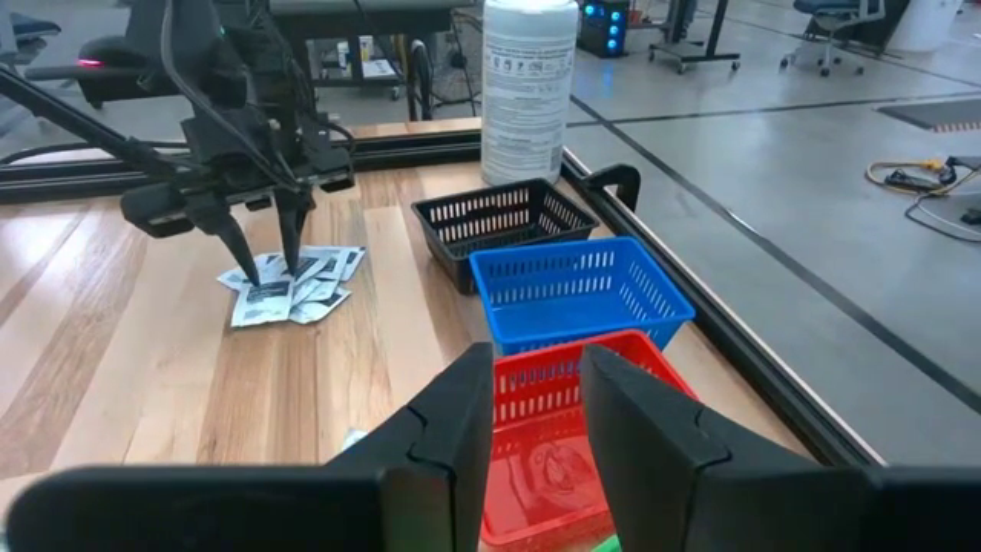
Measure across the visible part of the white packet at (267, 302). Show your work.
Real span ≈ 4.8 cm
Opposite edges: (235, 305), (290, 300)
Apparent span = √((290 − 235)² + (305 − 300)²) = 55 px
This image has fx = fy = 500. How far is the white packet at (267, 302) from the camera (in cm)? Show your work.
Depth = focal length × real span / apparent span = 500 × 4.8 / 55 = 43.6 cm
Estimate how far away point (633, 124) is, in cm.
315.2
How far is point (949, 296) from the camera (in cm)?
180.9
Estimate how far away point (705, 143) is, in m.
2.937
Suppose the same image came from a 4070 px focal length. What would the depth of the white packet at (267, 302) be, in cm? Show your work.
Depth = focal length × real span / apparent span = 4070 × 4.8 / 55 = 355.2 cm
